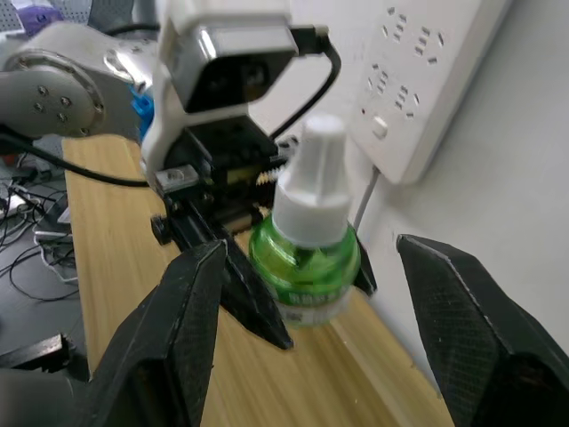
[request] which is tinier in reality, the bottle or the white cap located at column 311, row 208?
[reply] the white cap
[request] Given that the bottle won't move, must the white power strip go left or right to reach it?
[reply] left
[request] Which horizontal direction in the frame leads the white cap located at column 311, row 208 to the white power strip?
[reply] right
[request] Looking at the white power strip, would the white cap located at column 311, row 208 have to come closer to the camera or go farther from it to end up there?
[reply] farther
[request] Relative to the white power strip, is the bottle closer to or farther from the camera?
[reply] closer
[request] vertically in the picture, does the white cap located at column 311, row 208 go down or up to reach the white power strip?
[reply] up
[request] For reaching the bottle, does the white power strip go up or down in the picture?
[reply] down
